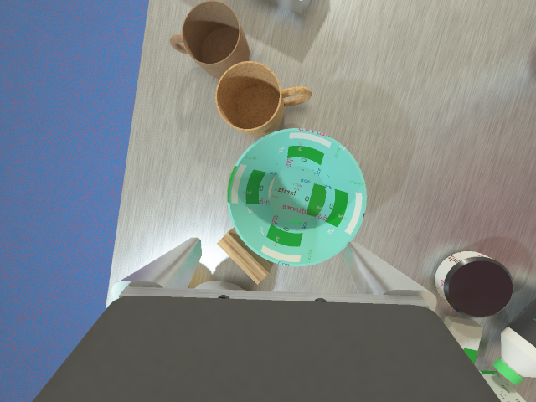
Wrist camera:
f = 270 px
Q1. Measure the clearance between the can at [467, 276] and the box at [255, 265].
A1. 9 inches

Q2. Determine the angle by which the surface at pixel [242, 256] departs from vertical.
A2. 90 deg

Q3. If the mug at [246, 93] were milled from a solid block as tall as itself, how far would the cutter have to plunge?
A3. 3 inches

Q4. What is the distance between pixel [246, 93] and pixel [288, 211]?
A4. 7 inches

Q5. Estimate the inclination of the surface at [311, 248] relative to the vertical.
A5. 29 deg

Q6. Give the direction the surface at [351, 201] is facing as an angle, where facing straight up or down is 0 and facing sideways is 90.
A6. 61 deg

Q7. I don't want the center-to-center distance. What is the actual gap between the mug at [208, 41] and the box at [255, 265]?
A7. 9 inches

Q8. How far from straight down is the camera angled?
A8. 10 deg

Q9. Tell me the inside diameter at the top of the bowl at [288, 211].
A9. 7 inches

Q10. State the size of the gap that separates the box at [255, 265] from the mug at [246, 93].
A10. 5 inches

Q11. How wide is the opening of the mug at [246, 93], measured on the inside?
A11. 3 inches

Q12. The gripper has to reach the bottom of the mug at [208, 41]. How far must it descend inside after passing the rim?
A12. 2 inches

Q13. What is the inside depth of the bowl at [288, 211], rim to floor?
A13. 3 inches

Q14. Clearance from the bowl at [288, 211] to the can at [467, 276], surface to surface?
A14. 6 inches

